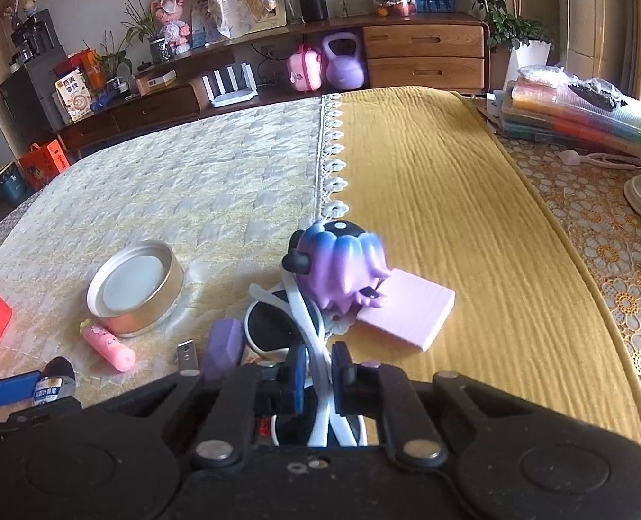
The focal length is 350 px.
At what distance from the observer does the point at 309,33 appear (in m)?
1.296

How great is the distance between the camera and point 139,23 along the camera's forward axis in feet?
4.734

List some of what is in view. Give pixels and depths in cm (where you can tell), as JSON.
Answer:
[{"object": "white sunglasses", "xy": [307, 321]}, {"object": "pink notepad", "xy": [405, 315], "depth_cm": 17.9}, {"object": "purple toy", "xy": [340, 265], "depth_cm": 17.1}]

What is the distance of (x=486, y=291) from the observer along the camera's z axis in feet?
0.636

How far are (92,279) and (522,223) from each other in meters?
0.338

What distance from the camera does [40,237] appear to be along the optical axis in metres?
0.360

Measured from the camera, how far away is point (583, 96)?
269mm

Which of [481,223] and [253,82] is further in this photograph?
[253,82]

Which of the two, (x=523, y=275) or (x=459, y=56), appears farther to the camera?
(x=459, y=56)

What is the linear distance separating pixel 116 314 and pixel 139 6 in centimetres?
211.9

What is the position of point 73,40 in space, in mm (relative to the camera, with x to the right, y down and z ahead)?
(-1647, -1482, 1575)

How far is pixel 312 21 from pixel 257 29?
0.274m

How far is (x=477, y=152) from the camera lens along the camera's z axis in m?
0.305

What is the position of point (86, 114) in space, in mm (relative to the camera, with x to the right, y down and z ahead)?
(-1443, -908, 1701)

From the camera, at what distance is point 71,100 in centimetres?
163.8

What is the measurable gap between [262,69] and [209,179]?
5.262 ft

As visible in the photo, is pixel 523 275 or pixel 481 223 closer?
pixel 523 275

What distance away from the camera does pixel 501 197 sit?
0.832ft
